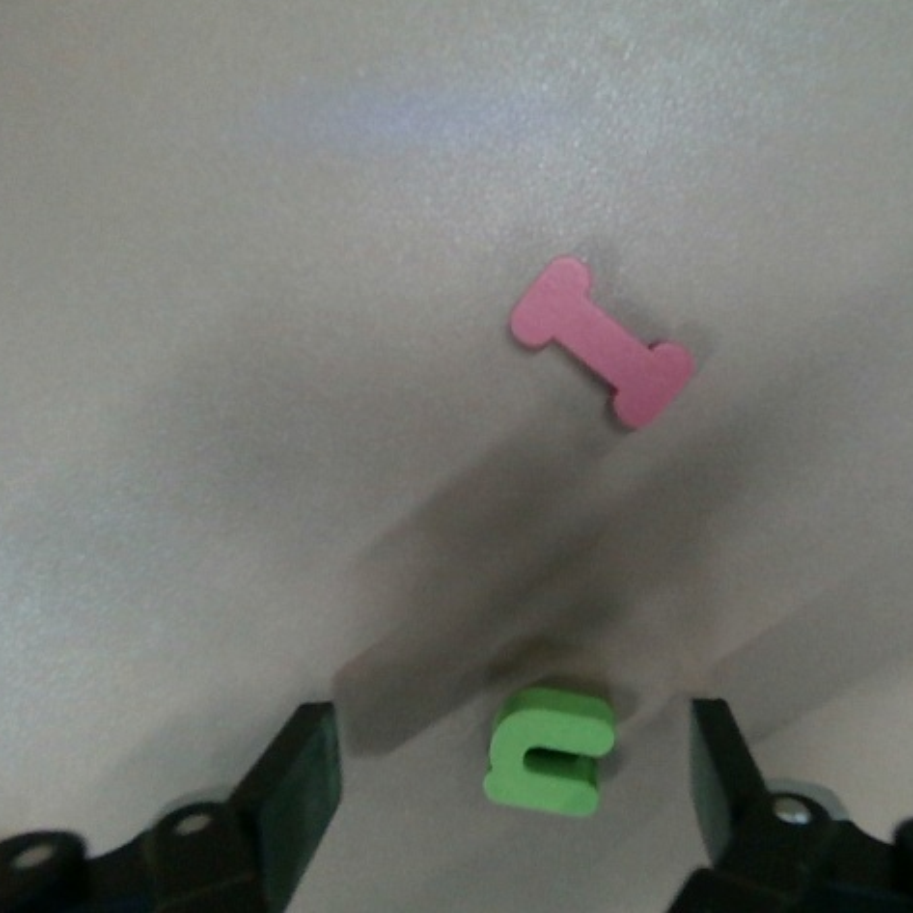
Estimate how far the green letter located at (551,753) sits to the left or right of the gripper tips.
8 mm right
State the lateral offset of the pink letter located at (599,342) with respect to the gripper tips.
17 mm right
